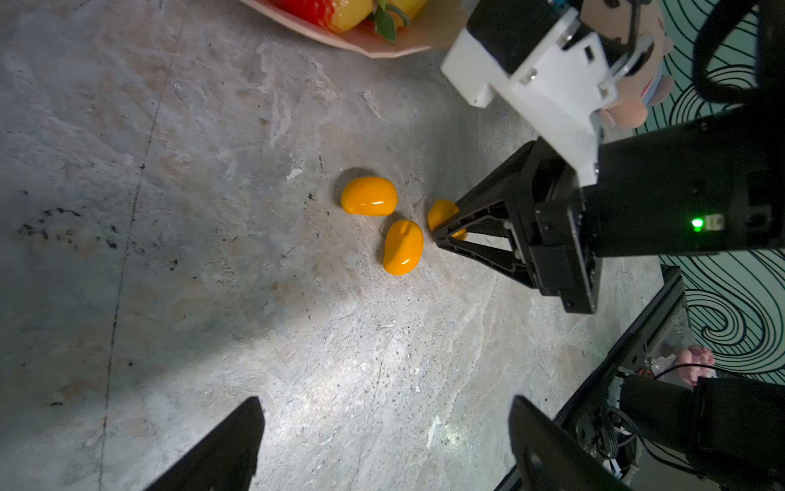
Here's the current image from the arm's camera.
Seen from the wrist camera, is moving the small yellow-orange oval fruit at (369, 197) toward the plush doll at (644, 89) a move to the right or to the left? right
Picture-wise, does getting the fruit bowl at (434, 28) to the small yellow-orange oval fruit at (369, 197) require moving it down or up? down
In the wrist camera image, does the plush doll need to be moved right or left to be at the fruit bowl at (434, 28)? left
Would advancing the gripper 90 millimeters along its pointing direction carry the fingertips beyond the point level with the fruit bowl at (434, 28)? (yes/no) no
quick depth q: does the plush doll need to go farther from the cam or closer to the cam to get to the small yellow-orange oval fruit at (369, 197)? closer
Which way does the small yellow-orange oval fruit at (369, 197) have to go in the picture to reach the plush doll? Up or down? up
